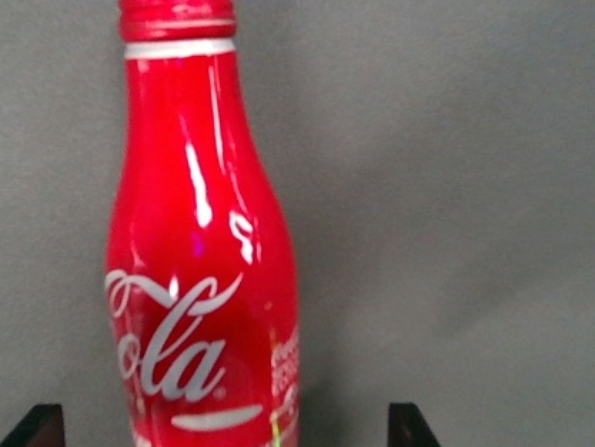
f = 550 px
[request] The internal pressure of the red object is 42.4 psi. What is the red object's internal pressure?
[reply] 42.4 psi
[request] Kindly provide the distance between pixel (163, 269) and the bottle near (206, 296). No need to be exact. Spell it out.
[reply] One centimetre.
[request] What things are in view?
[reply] A red Coca-Cola bottle, a plain grey surface and two dark gripper tips.
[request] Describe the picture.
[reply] A shiny red Coca-Cola bottle with white lettering is seen against a plain grey surface, with dark gripper tips at the bottom edge.
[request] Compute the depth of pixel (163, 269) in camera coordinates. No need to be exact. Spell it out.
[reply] Twelve centimetres.
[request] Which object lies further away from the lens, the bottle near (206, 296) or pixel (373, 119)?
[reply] Pixel (373, 119).
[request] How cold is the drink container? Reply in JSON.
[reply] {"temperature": null, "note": "can't tell from the photo"}
